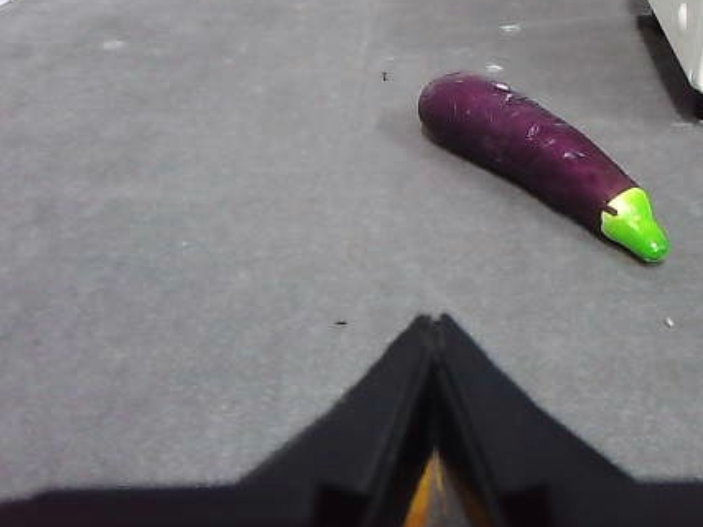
grip width for the eggplant (millimeters): 38
the eggplant range from camera (millimeters): 390
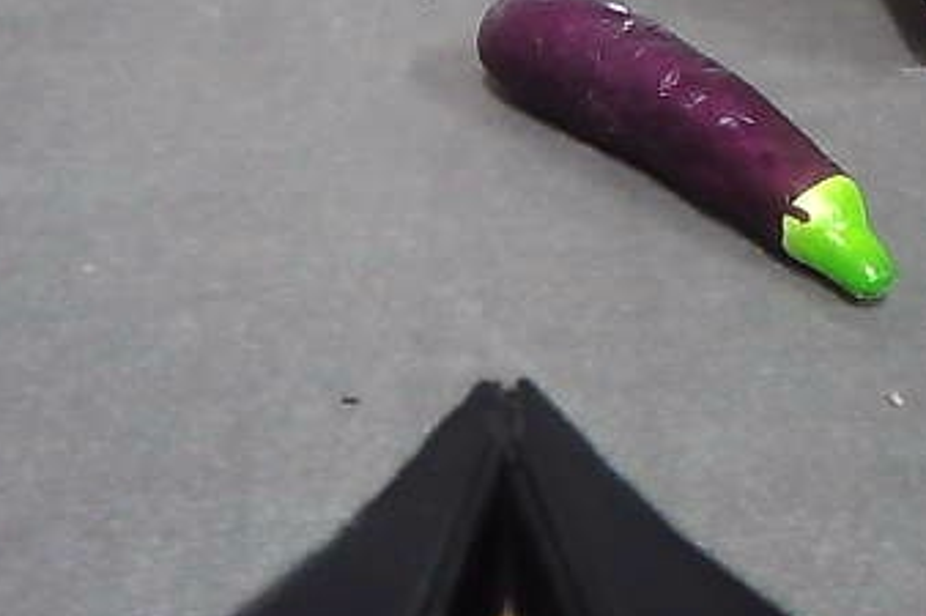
the eggplant range from camera (millimeters): 389
